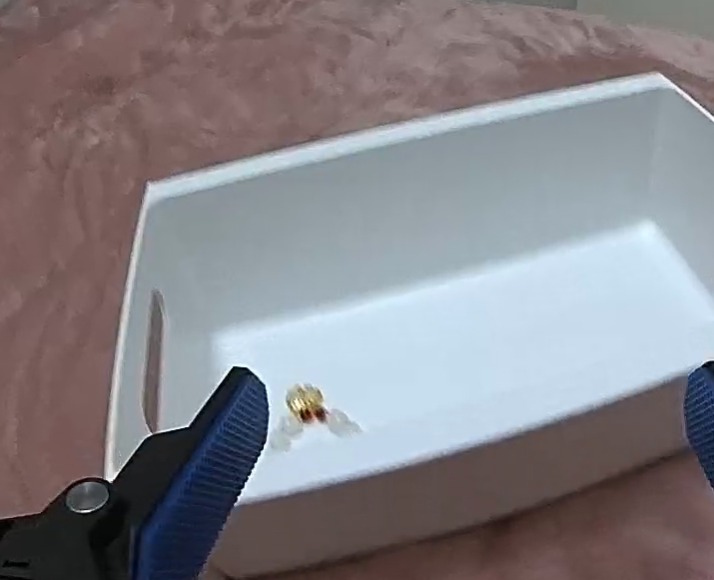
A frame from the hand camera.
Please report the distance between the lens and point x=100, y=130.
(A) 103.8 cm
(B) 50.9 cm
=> (B)
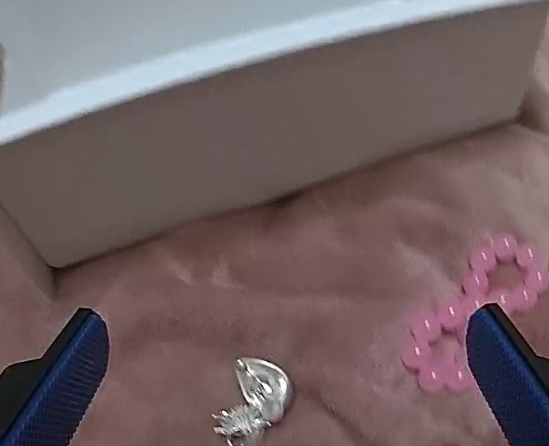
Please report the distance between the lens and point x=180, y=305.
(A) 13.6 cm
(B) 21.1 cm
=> (B)
